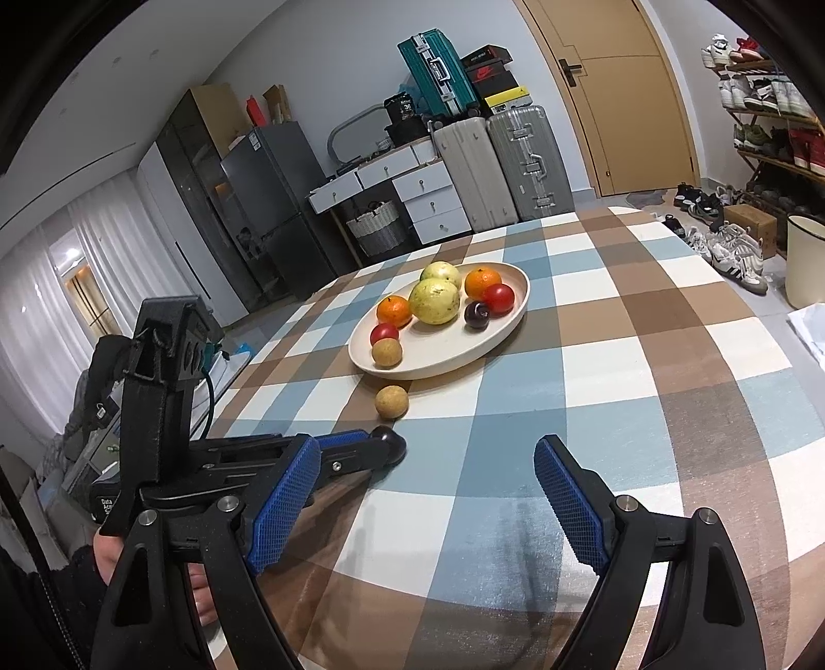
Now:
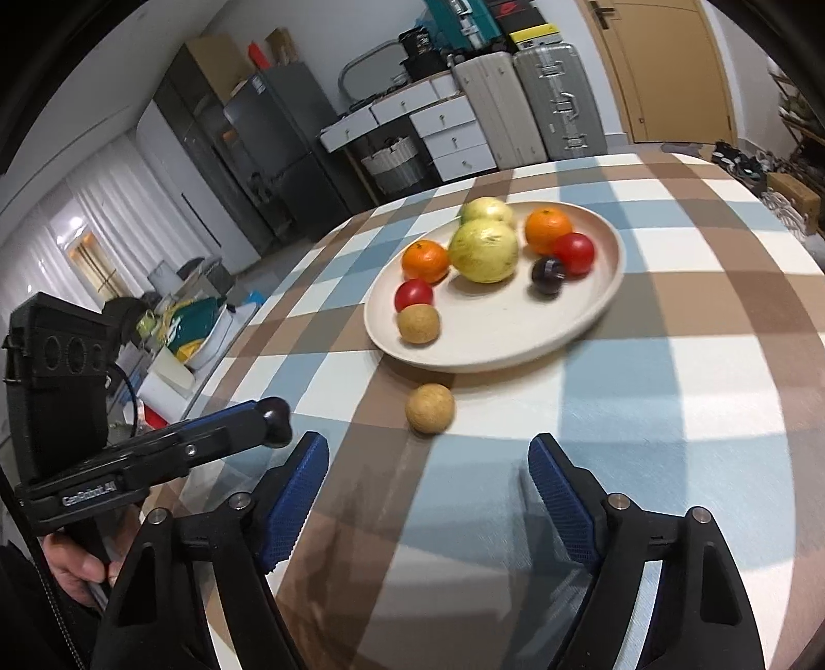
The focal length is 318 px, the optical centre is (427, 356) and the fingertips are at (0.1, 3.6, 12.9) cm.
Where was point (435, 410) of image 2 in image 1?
[394, 400]
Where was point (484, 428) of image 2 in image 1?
[428, 412]
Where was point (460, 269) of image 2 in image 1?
[417, 315]
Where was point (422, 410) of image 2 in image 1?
[385, 400]
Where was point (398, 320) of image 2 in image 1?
[372, 352]
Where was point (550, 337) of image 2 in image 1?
[469, 349]
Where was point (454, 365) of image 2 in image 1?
[407, 371]
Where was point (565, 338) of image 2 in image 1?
[482, 350]
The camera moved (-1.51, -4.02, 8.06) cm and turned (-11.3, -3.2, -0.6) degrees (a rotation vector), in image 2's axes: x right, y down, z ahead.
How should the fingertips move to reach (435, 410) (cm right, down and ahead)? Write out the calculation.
Match in image 1: (394, 400)
Lens distortion: small
Corrected for the turn = (394, 400) rotated by (11.3, 3.2, 0.6) degrees = (412, 337)
Shift in y = 337 - 410 = -73 px
Pixels from centre = 337 - 356 = -19 px
Depth = (focal length · move down - pixels from centre · move ahead) / shift = (318 · (-4.02) - (-19) · 8.06) / (-73) = (-1278.36 - (-153.14)) / (-73) = -1125.22 / (-73) = 15.4 cm
Right of the camera = (x - centre x) · depth / focal length = (435 - 427) · 15.4 / 318 = 0.4 cm
Down from the camera = (y - centre y) · depth / focal length = (410 - 356) · 15.4 / 318 = 2.6 cm
Offset = (right, down, depth) - fingertips = (0.4, 2.6, 15.4) - (0.1, 3.6, 12.9) = (0.3, -1.0, 2.5) cm
Between the fingers? no
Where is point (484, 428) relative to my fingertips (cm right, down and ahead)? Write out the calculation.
Match in image 1: (428, 412)
Lens distortion: small
Corrected for the turn = (428, 412) rotated by (11.3, 3.2, 0.6) degrees = (445, 349)
Shift in y = 349 - 428 = -79 px
Pixels from centre = 349 - 356 = -7 px
Depth = (focal length · move down - pixels from centre · move ahead) / shift = (318 · (-4.02) - (-7) · 8.06) / (-79) = (-1278.36 - (-56.42)) / (-79) = -1221.94 / (-79) = 15.5 cm
Right of the camera = (x - centre x) · depth / focal length = (484 - 427) · 15.5 / 318 = 2.8 cm
Down from the camera = (y - centre y) · depth / focal length = (428 - 356) · 15.5 / 318 = 3.5 cm
Offset = (right, down, depth) - fingertips = (2.8, 3.5, 15.5) - (0.1, 3.6, 12.9) = (2.7, -0.1, 2.6) cm
Between the fingers? no
